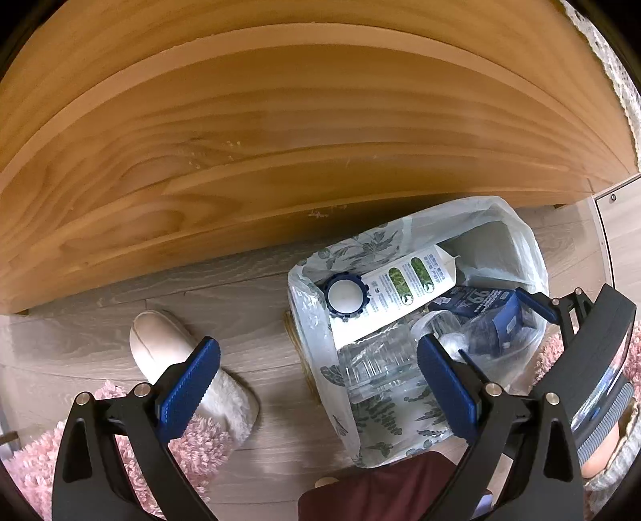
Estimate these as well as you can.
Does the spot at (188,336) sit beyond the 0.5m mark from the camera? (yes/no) no
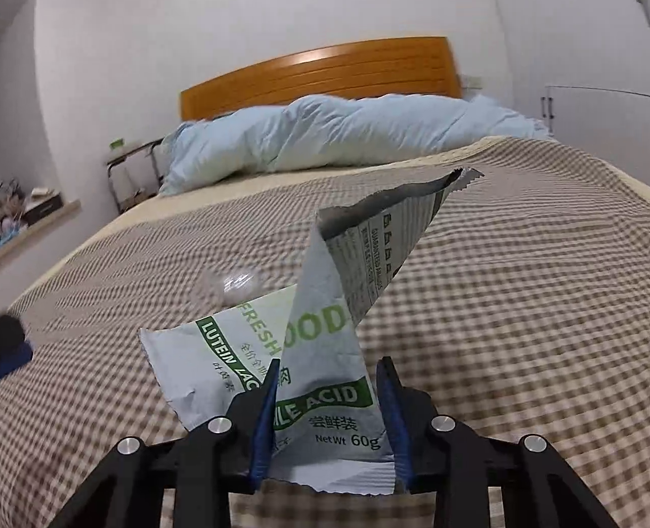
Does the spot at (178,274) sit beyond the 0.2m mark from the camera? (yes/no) yes
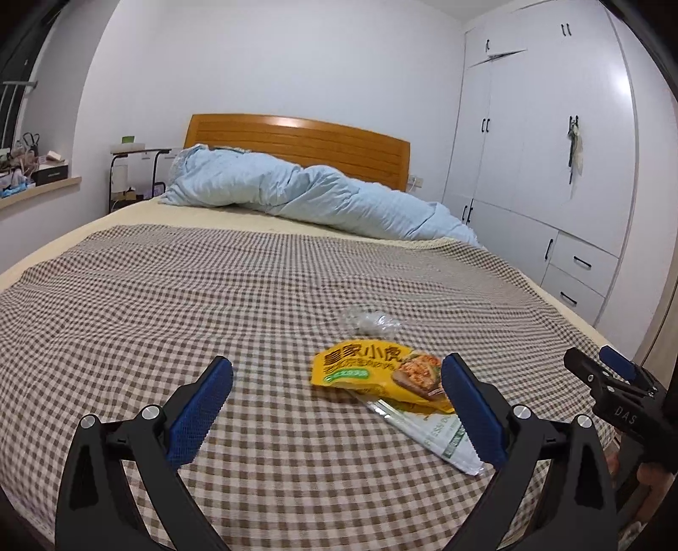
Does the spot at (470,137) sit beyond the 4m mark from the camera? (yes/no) no
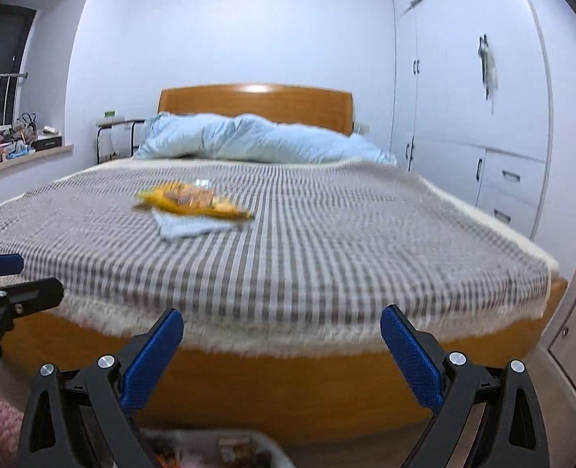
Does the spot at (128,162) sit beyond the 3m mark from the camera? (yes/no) no
